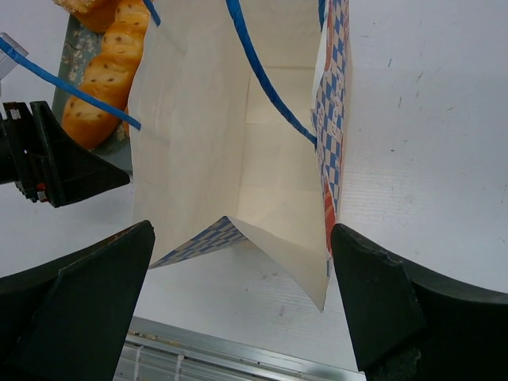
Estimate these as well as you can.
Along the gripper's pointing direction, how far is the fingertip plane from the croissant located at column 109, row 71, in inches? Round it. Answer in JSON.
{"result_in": 14}
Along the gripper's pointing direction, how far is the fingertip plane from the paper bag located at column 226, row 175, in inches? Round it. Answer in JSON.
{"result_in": 7}
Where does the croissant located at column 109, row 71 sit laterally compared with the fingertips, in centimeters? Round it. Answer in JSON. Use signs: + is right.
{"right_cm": -22}
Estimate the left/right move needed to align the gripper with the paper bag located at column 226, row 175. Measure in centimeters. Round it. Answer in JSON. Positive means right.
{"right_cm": -3}
